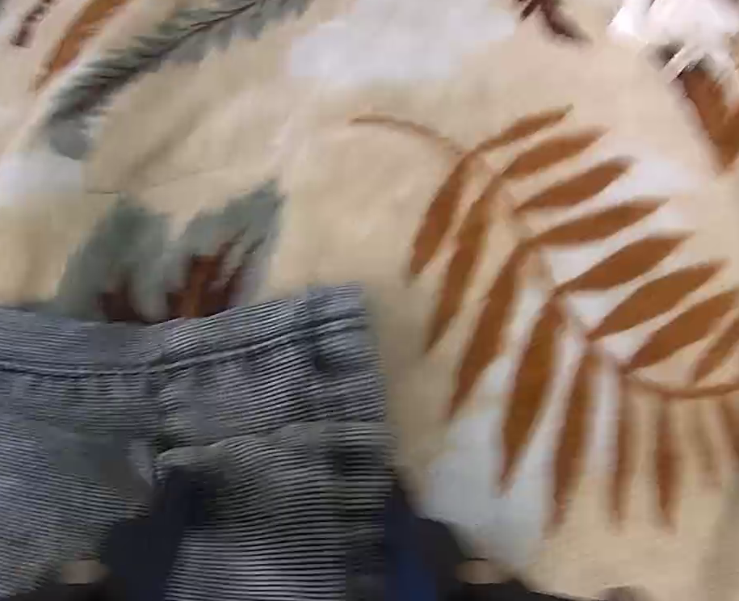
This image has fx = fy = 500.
Find the depth of the spot at pixel (30, 270). Report lengths in centimeters. A rough figure will do. Number only.
14
i need the depth for the spot at pixel (100, 98)
Report lengths in centimeters. A rough figure will do. Number only.
19
Quick one: depth of the spot at pixel (452, 431)? Report lengths in centimeters. A rough figure will do. Number only.
13
In this image, which is closer: the spot at pixel (41, 16) or the spot at pixel (101, 320)?
spot at pixel (101, 320)
what is distance between the spot at pixel (100, 98) and the spot at pixel (101, 320)
Report lengths in centimeters. A rough figure will do. Number only.
11
Depth to the spot at pixel (23, 392), please. Report lengths in centimeters. A rough figure will do. Number only.
12
